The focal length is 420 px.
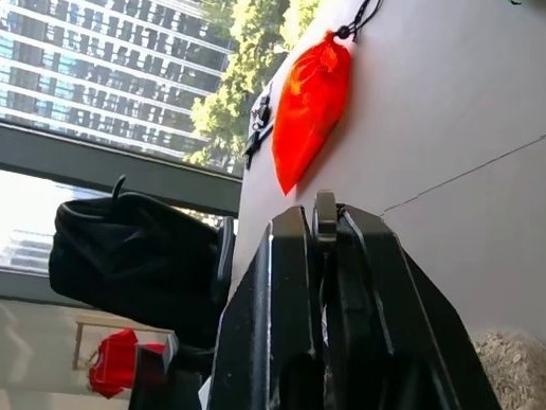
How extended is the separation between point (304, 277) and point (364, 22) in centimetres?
46.3

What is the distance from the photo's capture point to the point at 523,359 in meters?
0.211

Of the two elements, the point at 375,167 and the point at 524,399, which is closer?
the point at 524,399

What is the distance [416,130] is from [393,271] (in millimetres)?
298

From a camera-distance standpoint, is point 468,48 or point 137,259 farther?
point 137,259

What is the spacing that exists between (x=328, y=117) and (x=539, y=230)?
277mm

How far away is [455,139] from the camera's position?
297mm

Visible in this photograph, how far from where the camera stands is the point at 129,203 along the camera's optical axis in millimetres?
847

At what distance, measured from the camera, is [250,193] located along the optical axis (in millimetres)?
818

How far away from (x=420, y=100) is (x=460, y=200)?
0.104 m

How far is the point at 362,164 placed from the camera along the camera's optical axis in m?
0.418

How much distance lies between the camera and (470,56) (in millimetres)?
298

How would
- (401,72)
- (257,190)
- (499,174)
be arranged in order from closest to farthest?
1. (499,174)
2. (401,72)
3. (257,190)

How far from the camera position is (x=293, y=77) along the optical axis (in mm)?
478

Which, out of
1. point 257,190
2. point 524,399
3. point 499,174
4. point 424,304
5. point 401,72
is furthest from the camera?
point 257,190

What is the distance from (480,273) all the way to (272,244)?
22.4 cm

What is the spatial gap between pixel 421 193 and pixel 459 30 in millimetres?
128

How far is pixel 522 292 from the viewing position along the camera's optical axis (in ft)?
0.744

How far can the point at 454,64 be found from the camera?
1.025ft

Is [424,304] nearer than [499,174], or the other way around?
[424,304]

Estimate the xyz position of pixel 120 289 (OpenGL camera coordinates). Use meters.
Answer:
(-0.296, -0.165, -0.822)

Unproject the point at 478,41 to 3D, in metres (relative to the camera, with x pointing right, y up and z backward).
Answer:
(0.147, 0.116, -0.293)

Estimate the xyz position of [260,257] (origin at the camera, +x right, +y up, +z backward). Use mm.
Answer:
(-2, -9, -74)
